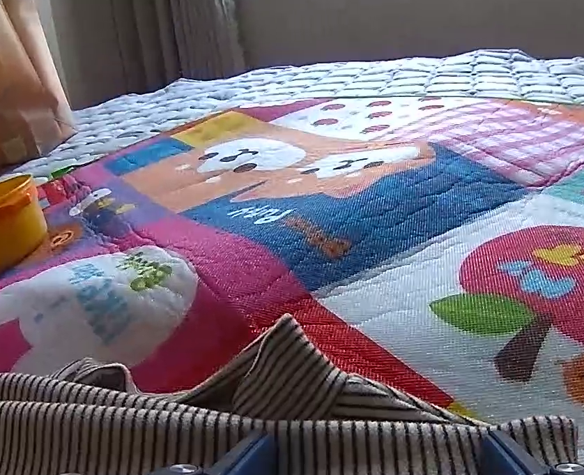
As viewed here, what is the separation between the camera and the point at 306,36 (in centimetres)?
198.6

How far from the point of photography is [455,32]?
179.2 centimetres

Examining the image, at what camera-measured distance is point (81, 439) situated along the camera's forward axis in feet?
0.469

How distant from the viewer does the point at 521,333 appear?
0.202m

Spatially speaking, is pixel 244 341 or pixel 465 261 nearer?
pixel 244 341

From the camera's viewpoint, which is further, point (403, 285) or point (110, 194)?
point (110, 194)

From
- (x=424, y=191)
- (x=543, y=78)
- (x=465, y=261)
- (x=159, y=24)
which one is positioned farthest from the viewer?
(x=159, y=24)

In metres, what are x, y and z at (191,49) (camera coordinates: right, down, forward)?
(-0.429, -0.781, 2.043)

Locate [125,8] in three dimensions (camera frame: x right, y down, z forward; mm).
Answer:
(-750, -1014, 2056)

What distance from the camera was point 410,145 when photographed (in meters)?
0.424

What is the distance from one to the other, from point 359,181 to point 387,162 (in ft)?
0.148

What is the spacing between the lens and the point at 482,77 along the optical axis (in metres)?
0.774

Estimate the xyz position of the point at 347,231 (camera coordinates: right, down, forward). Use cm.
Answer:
(3.1, -0.4, 29.5)

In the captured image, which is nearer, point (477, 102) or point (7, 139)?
point (477, 102)

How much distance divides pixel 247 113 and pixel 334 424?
608 mm

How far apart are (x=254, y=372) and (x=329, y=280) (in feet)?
0.376

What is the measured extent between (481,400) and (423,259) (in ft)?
0.365

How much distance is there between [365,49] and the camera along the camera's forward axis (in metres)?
1.933

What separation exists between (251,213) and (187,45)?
1.913 m

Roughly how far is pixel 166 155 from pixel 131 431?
0.494 meters

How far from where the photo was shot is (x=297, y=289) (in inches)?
9.93

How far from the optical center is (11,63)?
82.8cm

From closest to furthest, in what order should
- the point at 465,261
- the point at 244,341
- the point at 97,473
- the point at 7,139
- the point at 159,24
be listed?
the point at 97,473 → the point at 244,341 → the point at 465,261 → the point at 7,139 → the point at 159,24
